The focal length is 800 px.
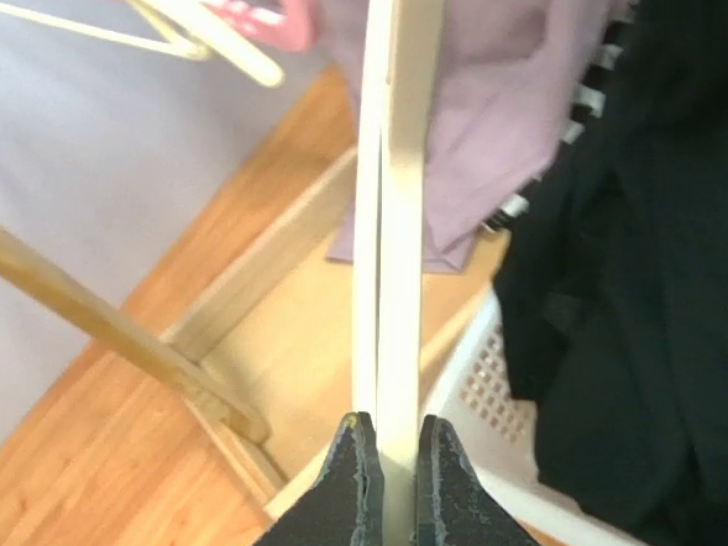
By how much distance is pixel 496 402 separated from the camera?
1.846 ft

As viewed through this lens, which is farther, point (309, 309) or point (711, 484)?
point (309, 309)

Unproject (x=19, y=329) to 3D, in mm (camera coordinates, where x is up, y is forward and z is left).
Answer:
(-57, 813, 342)

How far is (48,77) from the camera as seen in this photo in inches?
29.08

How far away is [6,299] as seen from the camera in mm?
794

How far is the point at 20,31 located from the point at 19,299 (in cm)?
25.2

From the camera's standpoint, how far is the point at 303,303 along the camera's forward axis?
2.496 feet

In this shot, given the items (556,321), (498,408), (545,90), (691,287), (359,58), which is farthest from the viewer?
(359,58)

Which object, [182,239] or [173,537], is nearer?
[173,537]

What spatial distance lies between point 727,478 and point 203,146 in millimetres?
635

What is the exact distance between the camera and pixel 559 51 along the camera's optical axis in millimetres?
577

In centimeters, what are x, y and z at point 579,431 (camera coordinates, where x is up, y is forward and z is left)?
(-9.6, 47.5, -13.1)

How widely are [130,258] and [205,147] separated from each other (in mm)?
142

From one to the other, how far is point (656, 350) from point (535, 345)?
105 mm

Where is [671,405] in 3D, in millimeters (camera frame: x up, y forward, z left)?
(-73, 428, -170)

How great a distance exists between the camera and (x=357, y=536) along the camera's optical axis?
8.7 cm

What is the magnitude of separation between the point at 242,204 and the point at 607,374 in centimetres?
50.7

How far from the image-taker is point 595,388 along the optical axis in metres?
0.47

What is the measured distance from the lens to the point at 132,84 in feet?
2.60

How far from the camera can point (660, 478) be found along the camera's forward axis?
0.43 m

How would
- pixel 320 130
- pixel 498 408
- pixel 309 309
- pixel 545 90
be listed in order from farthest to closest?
1. pixel 320 130
2. pixel 309 309
3. pixel 545 90
4. pixel 498 408

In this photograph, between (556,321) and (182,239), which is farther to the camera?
(182,239)

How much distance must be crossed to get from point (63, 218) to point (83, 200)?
2.5 cm
